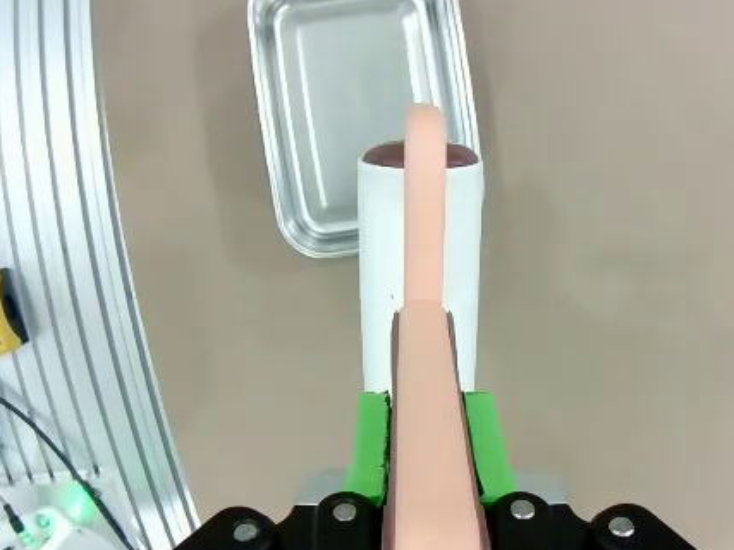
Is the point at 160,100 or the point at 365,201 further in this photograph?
the point at 160,100

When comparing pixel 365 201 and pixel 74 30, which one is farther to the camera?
pixel 74 30

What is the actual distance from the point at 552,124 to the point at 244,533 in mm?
388

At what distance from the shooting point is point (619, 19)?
16.24 inches

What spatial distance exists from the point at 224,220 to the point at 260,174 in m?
0.041

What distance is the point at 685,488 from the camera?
0.472 m

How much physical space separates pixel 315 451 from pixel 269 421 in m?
0.041

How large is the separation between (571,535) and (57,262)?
58.4 centimetres

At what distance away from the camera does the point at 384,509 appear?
4.33 inches

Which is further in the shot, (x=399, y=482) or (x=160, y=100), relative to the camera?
(x=160, y=100)

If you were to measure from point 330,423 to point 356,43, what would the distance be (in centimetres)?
27.0

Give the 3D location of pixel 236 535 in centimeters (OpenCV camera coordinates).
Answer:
(-2.3, 4.4, 10.0)

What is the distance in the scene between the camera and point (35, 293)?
57.3 centimetres

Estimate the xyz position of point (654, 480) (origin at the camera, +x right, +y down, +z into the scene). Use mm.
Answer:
(239, 175, 469)

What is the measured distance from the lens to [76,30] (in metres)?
0.535

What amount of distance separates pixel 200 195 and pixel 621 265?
0.310 metres

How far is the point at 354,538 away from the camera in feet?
0.323

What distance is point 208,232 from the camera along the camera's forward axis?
0.426 meters

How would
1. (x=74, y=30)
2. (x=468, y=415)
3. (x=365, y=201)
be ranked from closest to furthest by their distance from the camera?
(x=468, y=415), (x=365, y=201), (x=74, y=30)

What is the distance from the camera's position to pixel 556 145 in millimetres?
426

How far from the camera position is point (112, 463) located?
23.61 inches

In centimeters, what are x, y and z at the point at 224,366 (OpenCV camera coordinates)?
(-10.3, 6.5, 44.0)

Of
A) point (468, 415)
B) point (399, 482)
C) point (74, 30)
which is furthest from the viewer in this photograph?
point (74, 30)
